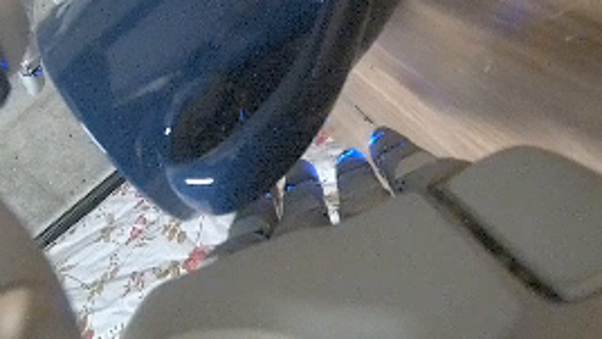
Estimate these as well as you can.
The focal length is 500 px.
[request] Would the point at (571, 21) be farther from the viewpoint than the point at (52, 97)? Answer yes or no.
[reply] No.
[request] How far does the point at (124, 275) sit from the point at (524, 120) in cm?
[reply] Taking depth into account, the point at (524, 120) and the point at (124, 275) are 76.4 cm apart.
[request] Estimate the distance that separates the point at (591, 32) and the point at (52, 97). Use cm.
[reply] The distance separating the point at (591, 32) and the point at (52, 97) is roughly 93.8 cm.
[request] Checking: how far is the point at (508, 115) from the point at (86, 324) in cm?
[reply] Measured in 3D, the distance from the point at (508, 115) to the point at (86, 324) is 78.5 cm.
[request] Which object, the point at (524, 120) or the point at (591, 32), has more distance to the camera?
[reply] In this photo, of the point at (524, 120) and the point at (591, 32), the more distant one is the point at (524, 120).
